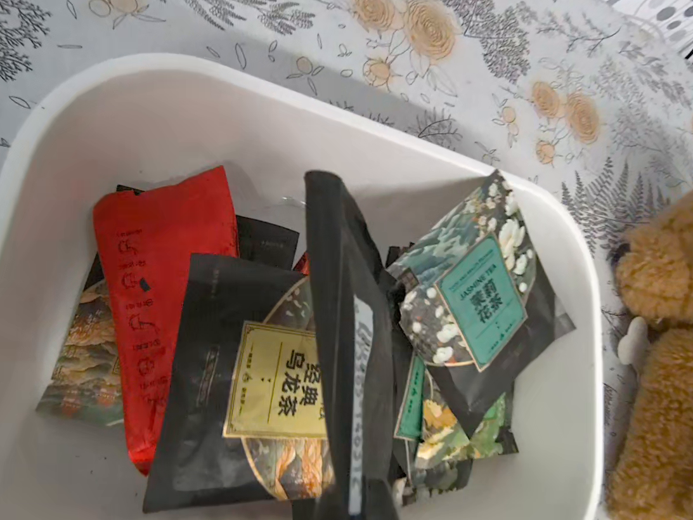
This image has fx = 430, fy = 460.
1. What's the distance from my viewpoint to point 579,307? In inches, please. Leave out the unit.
8.6
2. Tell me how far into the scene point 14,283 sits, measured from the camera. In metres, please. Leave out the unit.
0.123
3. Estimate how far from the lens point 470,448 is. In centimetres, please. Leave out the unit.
20.6
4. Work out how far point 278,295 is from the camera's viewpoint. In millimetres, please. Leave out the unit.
156
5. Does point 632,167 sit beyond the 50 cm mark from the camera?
No
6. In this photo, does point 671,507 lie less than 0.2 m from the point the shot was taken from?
No
